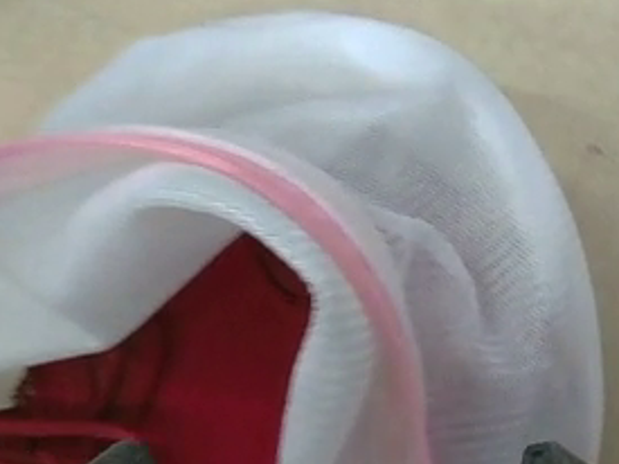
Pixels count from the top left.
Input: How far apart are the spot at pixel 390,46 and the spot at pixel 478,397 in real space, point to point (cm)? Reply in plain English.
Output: Somewhere around 7 cm.
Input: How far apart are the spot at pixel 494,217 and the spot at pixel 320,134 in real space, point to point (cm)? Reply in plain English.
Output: Somewhere around 4 cm.
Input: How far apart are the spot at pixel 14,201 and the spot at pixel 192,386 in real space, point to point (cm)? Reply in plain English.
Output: Somewhere around 6 cm.
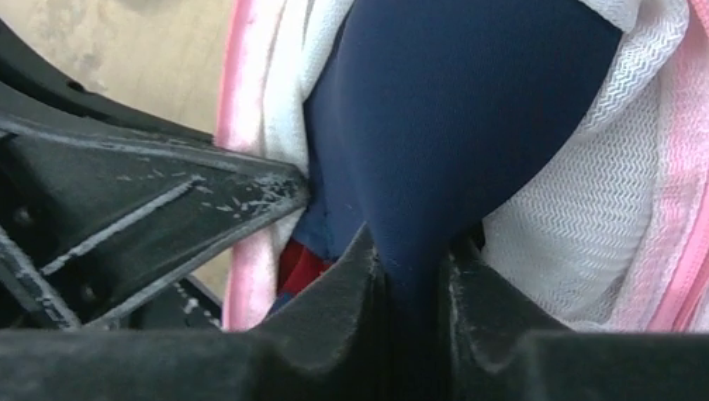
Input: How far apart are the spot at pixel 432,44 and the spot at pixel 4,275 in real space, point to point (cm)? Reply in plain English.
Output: Somewhere around 14 cm.
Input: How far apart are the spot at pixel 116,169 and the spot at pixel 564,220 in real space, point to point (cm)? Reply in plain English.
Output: Somewhere around 13 cm.
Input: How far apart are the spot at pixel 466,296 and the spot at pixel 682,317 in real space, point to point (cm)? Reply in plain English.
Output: Somewhere around 7 cm.
